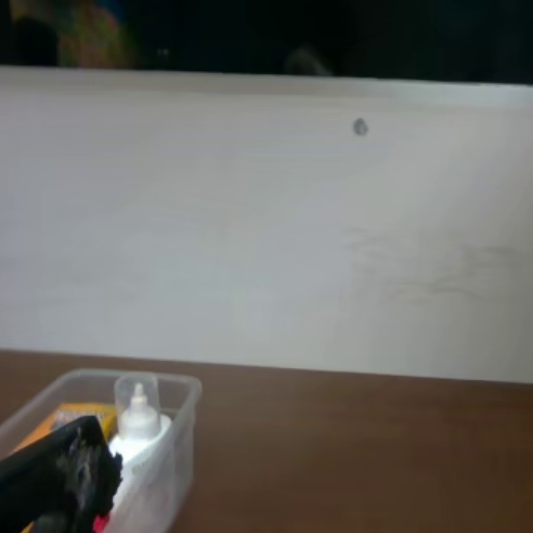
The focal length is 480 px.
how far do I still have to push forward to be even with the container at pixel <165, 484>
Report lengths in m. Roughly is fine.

It's 0.20 meters.

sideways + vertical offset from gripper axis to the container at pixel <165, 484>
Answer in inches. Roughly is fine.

Shift 5 inches to the left and 10 inches down.

